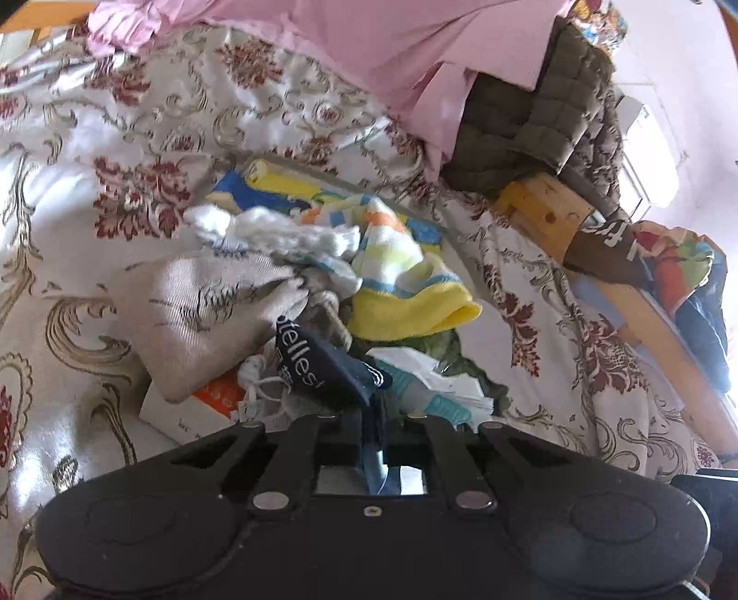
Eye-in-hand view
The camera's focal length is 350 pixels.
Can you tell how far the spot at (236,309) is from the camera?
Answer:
Maybe 16.6 cm.
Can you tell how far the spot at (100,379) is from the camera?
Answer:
Maybe 12.3 cm.
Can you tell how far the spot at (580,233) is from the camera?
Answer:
Maybe 56.3 cm.
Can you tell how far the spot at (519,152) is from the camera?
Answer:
Maybe 65.5 cm.
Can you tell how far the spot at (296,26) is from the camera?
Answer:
Maybe 62.1 cm.
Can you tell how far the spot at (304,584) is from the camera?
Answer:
Maybe 4.0 cm.
